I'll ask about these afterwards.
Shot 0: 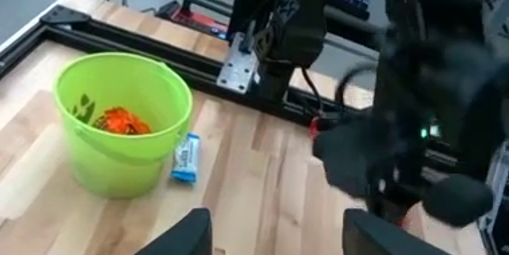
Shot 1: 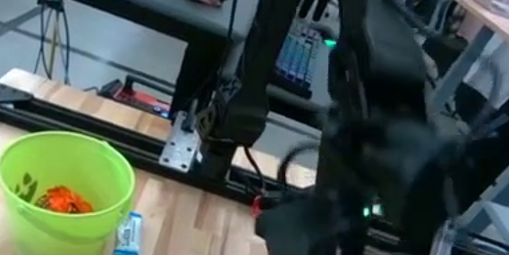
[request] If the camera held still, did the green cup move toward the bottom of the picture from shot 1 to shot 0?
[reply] no
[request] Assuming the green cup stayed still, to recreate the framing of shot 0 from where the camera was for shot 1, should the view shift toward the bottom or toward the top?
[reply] toward the bottom
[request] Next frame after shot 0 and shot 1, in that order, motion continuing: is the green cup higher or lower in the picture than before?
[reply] lower
